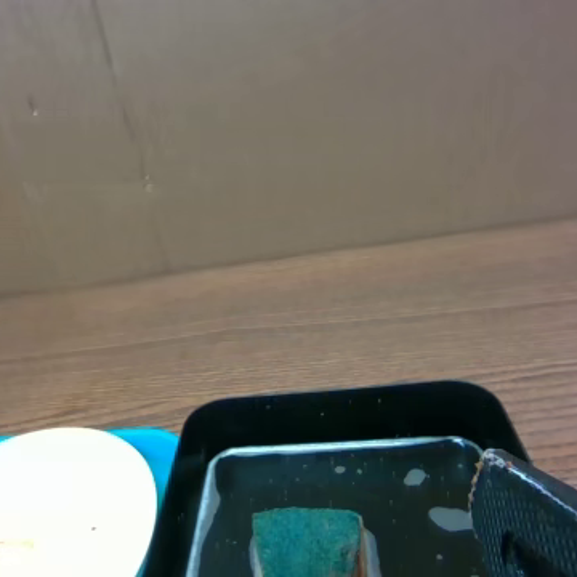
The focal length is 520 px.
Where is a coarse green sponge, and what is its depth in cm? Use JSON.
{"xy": [306, 537], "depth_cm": 24.9}
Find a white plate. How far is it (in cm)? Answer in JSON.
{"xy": [63, 478], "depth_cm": 35.2}
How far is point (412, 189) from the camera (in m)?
0.559
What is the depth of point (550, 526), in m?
0.073
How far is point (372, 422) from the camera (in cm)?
32.8
